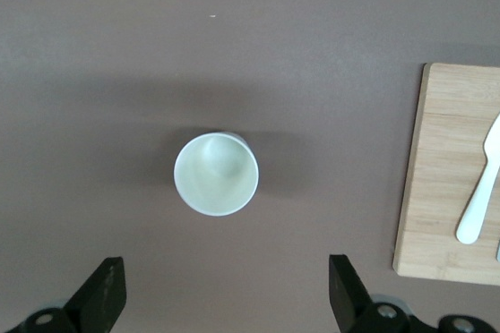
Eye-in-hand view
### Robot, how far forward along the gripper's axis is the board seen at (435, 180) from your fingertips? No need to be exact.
It's 8 in.

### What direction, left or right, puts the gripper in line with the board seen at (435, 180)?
Hmm, right.

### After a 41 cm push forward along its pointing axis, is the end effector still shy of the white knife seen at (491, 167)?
No

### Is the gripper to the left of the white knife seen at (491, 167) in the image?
Yes

